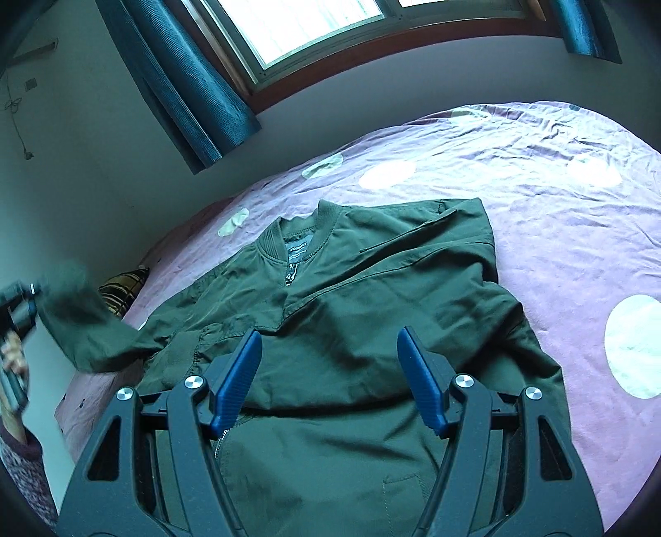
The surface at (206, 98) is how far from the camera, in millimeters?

549

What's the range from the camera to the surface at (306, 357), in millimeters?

226

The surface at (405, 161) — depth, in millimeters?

442

